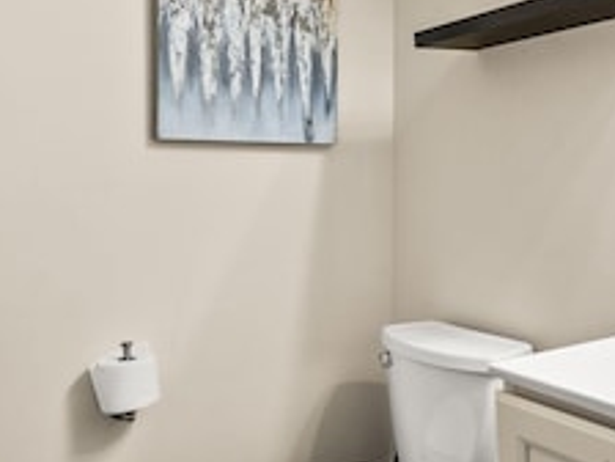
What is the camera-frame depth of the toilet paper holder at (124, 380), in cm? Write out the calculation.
Edges: (125, 340), (125, 421)
Physical size across the view ≈ 18.0 cm
Size in the image = 421 - 340 = 81 px
Focal length ≈ 730 px
Depth = focal length × physical size / size in the image = 730 × 18.0 / 81 = 162.2 cm
